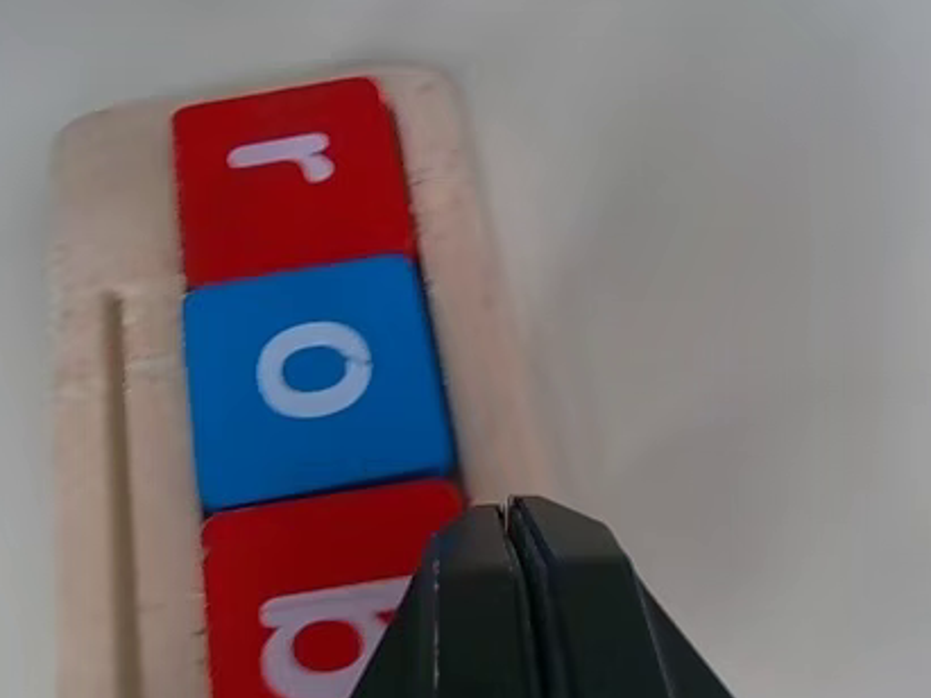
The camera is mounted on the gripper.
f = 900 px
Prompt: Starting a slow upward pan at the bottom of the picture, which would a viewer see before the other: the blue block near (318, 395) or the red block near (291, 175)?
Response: the blue block

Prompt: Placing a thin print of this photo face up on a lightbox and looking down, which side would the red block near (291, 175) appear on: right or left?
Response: left

